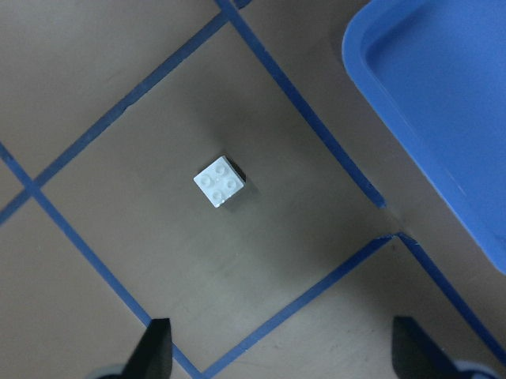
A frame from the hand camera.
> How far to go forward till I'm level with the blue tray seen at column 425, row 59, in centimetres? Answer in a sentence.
Measured along the approach axis, the fingertips are short of the blue tray seen at column 425, row 59 by 13.5 cm.
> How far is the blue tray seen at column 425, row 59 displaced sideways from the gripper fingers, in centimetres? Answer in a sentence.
The lateral move that lines the hand up with the blue tray seen at column 425, row 59 is 11.8 cm to the right.
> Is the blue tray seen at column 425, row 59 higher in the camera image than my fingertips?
Yes.
